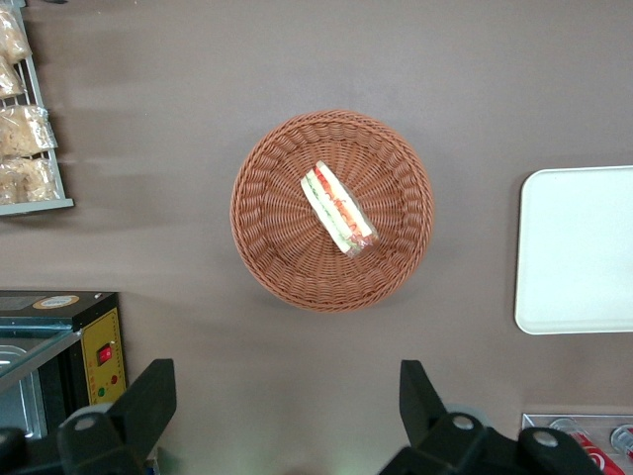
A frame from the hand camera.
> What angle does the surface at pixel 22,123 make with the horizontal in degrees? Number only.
8
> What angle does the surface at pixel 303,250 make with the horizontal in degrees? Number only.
1
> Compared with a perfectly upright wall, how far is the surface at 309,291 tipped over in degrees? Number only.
37
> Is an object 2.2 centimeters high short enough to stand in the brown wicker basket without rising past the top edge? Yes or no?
Yes.
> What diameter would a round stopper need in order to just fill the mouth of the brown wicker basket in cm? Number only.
27.6
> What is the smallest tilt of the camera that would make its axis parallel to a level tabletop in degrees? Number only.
80
